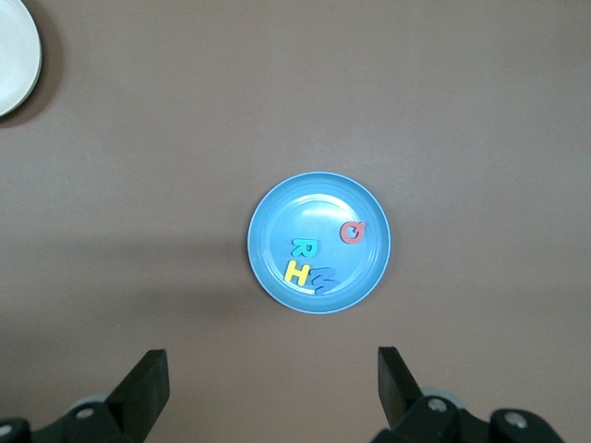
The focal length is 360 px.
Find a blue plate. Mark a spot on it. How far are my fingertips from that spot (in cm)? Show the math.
Where the fingertips would meet: at (273, 353), depth ≈ 16.4 cm
Blue plate: at (319, 231), depth ≈ 51.0 cm
Forward = object depth - fingertip depth = 51.0 - 16.4 = 34.6 cm
Right of the fingertips ≈ 4.2 cm
Down from the fingertips ≈ -4.8 cm
Distance = √(forward² + right² + down²) = √(34.6² + 4.2² + (-4.8)²) = 35.2 cm
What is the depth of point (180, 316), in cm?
51.7
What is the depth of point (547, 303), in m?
0.527
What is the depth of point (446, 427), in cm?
9.4
